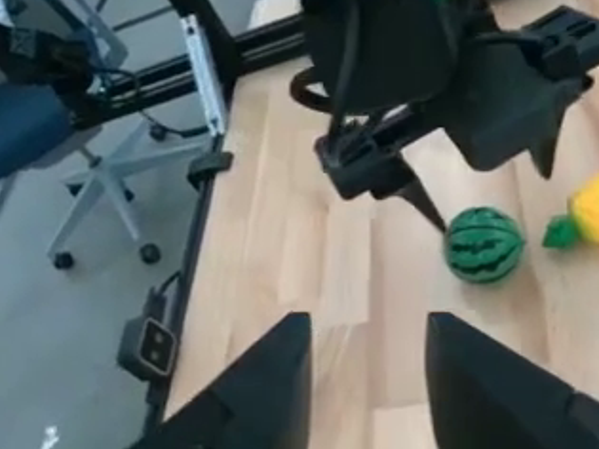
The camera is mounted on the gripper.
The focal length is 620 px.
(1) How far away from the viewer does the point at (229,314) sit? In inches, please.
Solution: Around 24 inches.
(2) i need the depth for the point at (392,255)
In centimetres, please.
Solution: It's about 56 centimetres away.
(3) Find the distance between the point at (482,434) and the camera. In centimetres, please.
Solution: 8 centimetres from the camera.
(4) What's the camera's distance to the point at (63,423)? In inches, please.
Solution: Roughly 70 inches.
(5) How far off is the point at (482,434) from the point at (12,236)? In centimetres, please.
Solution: That's roughly 270 centimetres.
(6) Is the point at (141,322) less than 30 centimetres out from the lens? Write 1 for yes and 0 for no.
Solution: 0
